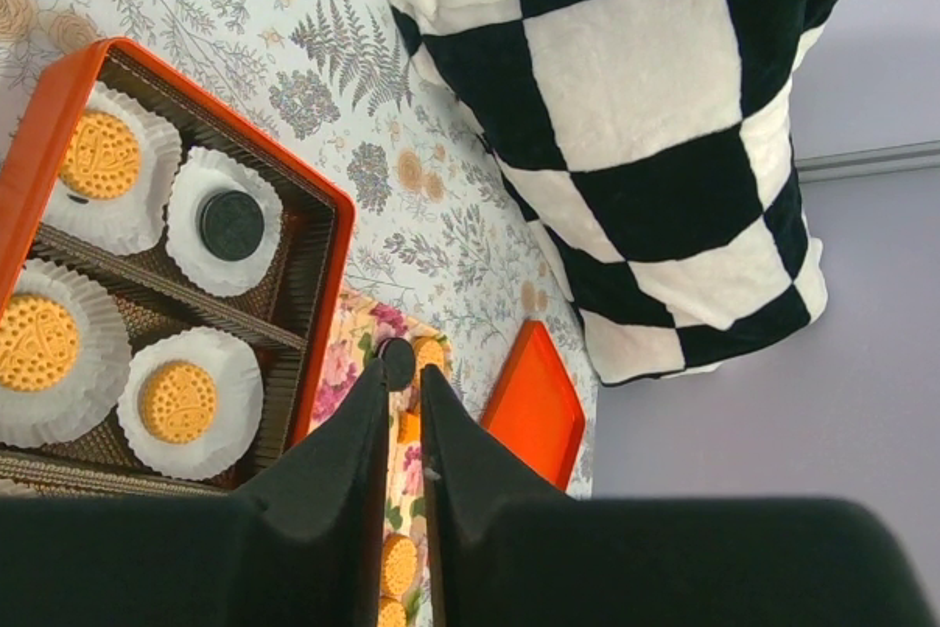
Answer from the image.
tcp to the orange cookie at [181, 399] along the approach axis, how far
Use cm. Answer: 12.3 cm along the approach axis.
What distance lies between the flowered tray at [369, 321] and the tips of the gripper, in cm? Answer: 41.4 cm.
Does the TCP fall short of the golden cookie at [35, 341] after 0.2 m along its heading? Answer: Nope
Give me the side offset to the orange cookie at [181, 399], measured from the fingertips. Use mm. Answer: Estimate: 138 mm left.
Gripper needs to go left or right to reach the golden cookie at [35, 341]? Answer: Left, judging by the image.
